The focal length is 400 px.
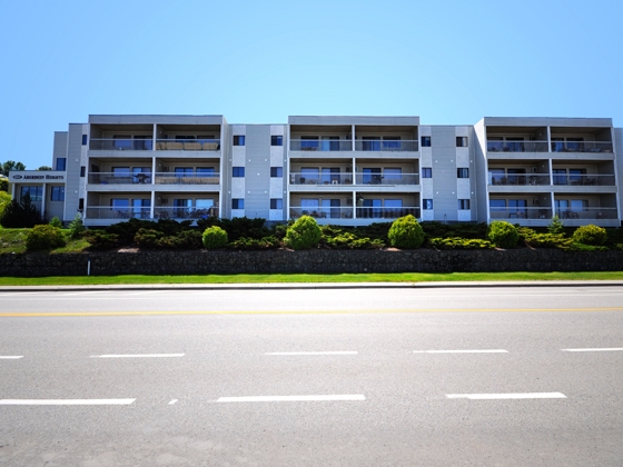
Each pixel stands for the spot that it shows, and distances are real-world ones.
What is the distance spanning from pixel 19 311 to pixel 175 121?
28160mm

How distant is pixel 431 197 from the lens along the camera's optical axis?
38.1 metres

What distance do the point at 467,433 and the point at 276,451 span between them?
5.84 ft

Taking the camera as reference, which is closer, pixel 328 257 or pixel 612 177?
pixel 328 257

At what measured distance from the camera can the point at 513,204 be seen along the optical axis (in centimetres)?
3873

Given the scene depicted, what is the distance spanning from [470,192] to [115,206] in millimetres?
33810

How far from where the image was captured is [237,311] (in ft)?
35.8

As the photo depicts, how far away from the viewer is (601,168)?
3862cm

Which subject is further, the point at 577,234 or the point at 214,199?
the point at 214,199

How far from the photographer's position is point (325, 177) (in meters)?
37.1

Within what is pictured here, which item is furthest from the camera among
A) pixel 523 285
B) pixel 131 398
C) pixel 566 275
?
pixel 566 275

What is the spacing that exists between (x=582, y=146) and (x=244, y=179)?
32.6m

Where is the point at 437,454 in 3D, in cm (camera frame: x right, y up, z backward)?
(106, -186, -338)

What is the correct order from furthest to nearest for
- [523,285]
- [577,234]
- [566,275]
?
[577,234], [566,275], [523,285]

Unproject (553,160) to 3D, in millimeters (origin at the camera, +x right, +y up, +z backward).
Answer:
(22615, 6815, -37444)

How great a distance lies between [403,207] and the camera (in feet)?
121

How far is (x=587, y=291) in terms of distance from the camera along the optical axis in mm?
16051

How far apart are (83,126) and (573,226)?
154 ft

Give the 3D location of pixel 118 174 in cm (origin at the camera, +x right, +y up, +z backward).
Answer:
(-1794, 553, -3729)

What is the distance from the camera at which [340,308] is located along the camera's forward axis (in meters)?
11.4

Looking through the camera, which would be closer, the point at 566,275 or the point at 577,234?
the point at 566,275

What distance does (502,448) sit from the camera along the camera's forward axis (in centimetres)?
347

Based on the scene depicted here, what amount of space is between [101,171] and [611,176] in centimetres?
4793
